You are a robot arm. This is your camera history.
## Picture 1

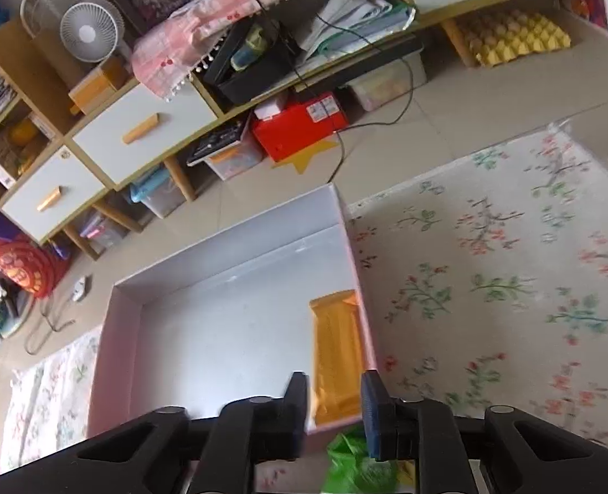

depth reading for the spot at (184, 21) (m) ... 0.85
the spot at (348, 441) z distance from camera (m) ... 0.19
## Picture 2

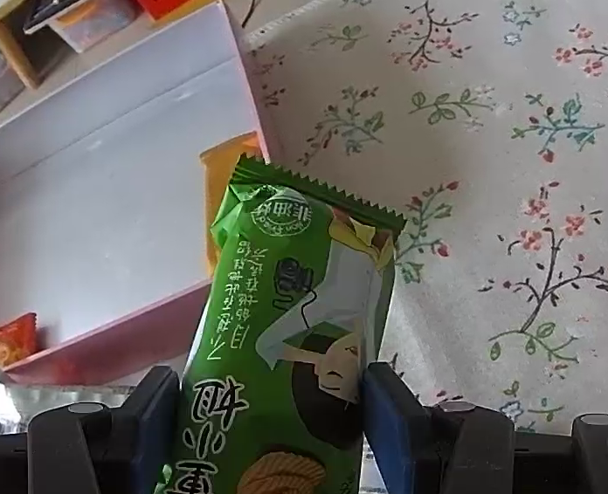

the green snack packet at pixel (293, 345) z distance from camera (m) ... 0.12
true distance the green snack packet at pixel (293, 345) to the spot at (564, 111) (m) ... 0.22
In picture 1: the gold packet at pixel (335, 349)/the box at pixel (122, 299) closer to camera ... gold packet
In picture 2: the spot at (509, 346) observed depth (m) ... 0.25
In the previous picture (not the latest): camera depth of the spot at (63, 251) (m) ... 1.26
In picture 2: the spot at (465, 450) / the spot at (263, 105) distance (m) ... 0.27
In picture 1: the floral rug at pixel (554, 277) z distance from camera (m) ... 0.24
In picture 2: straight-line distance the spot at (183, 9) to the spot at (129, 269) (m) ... 0.82
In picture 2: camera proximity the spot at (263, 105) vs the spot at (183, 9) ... spot at (263, 105)
